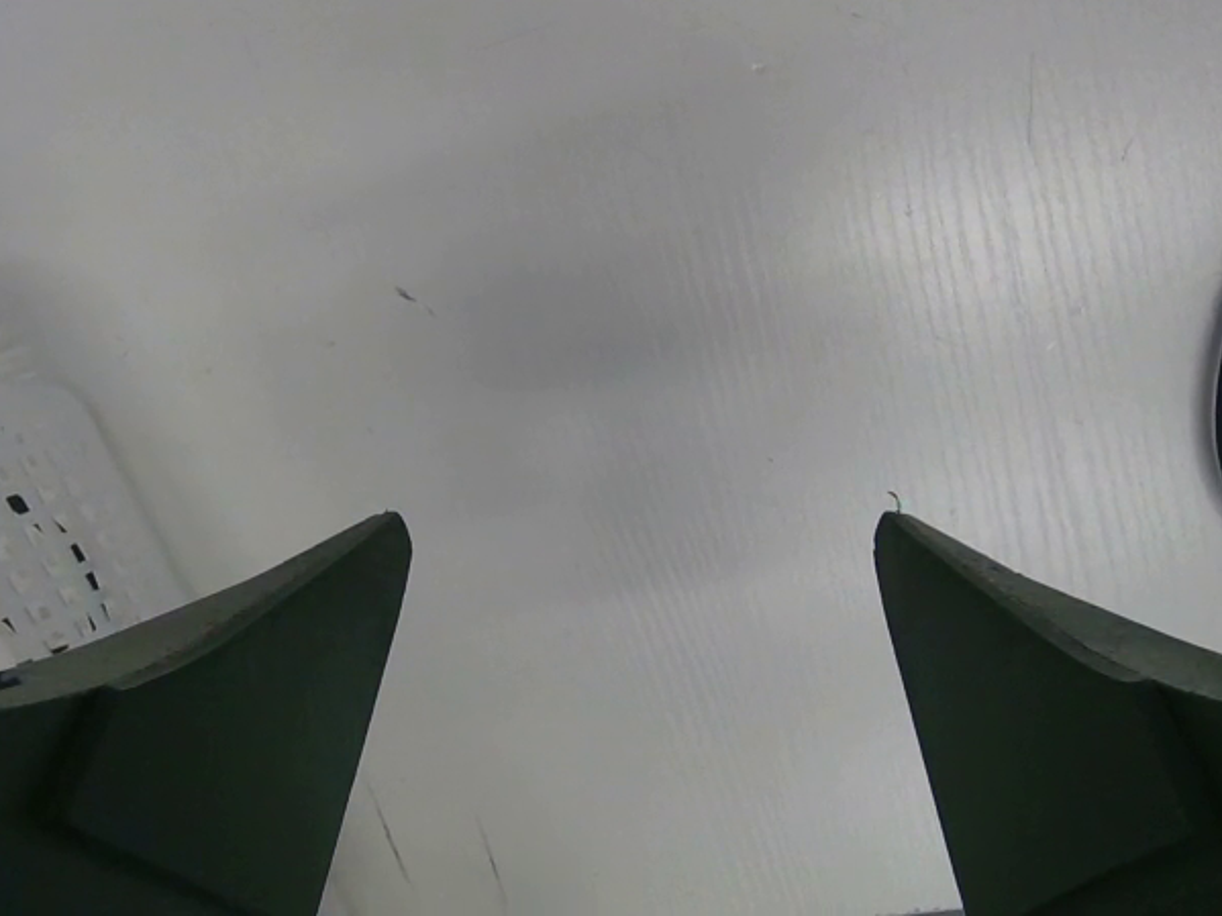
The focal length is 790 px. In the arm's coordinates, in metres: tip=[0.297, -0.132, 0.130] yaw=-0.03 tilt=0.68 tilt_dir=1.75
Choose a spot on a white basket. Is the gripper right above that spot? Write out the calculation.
White basket: pixel (78, 564)
Where the gripper would land: (681, 423)
Offset right in the image ≈ -0.190 m
Offset up in the image ≈ -0.043 m
Image right, in the arm's axes = (cos(yaw), sin(yaw)) = (cos(-0.03), sin(-0.03)) = (1.000, -0.030)
Image up, in the arm's axes = (-sin(yaw), cos(yaw)) = (0.030, 1.000)
Move = offset right · image right + offset up · image up = -0.190 · (1.000, -0.030) + (-0.043) · (0.030, 1.000) = (-0.191, -0.037) m
New position = tip + move = (0.297, -0.132) + (-0.191, -0.037) = (0.106, -0.169) m
Distance to move = √((-0.191)² + (-0.037)²) = 0.195 m
Lined up (within 0.02 m)? 0.195 ≥ 0.02, so no
